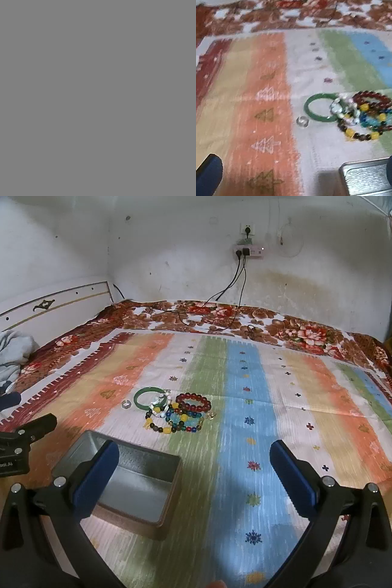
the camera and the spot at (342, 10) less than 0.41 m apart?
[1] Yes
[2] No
2
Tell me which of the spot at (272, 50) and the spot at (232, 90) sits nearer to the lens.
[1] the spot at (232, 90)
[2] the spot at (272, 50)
1
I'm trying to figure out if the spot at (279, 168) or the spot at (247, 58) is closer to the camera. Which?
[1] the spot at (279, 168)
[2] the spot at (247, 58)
1
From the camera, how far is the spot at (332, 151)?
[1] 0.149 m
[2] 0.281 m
2
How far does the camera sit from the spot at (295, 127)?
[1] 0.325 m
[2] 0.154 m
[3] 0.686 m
1
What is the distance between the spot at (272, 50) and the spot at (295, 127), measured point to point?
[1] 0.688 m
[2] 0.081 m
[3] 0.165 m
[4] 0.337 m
4
